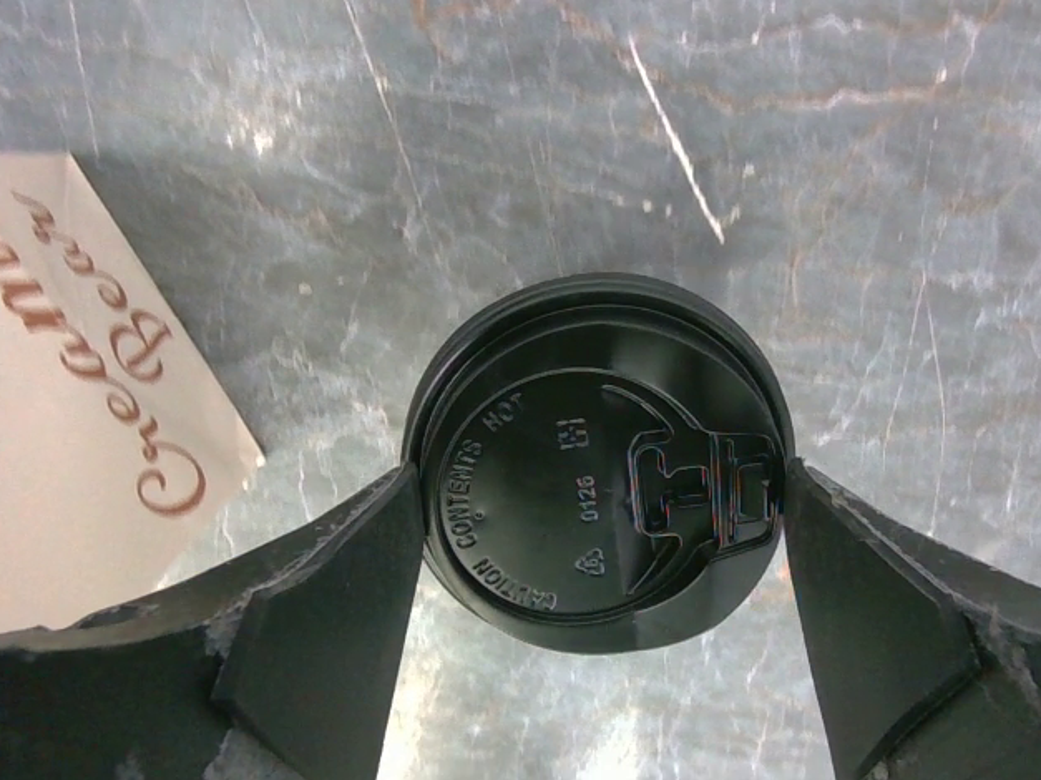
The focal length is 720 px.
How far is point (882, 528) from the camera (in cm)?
10.6
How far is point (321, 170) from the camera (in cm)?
22.2
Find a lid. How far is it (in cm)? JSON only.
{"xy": [598, 427], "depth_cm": 14.7}
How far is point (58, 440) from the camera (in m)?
0.17
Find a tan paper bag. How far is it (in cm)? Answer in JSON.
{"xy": [85, 452], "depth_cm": 17.1}
